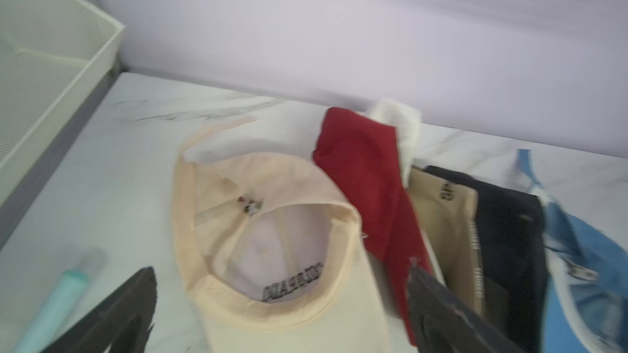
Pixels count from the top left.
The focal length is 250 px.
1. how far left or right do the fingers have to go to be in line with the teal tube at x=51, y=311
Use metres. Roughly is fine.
Around 0.21 m to the left.
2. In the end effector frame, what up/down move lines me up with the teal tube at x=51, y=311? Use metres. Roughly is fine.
0.15 m down.
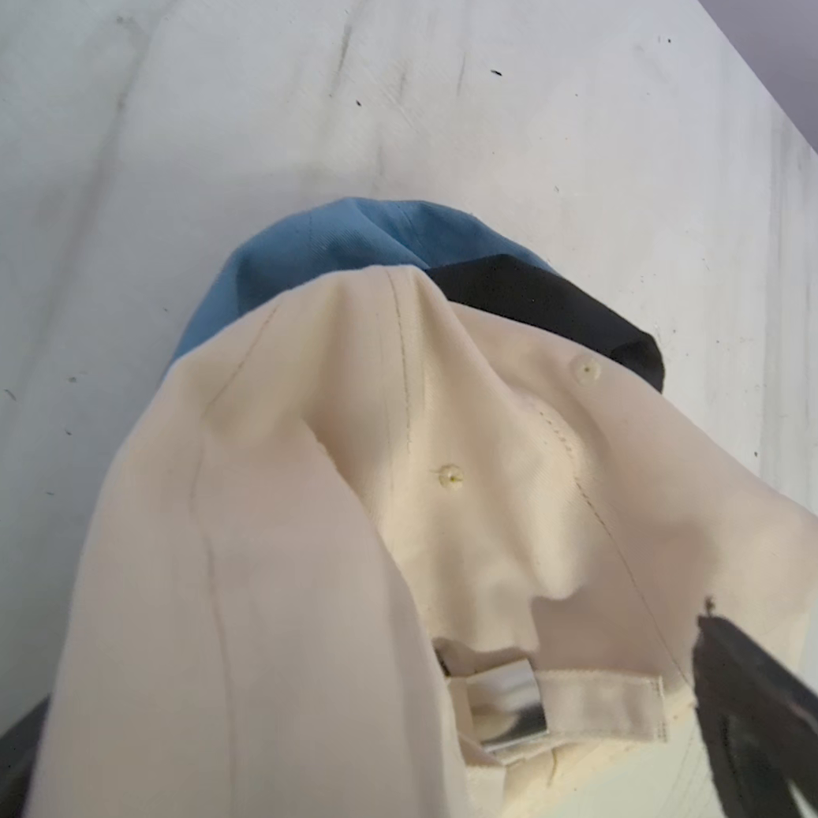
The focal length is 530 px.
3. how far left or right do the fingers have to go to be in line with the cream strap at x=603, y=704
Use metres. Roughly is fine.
Around 0.05 m to the right.
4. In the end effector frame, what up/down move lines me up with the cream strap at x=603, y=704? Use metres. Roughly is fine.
0.07 m down.
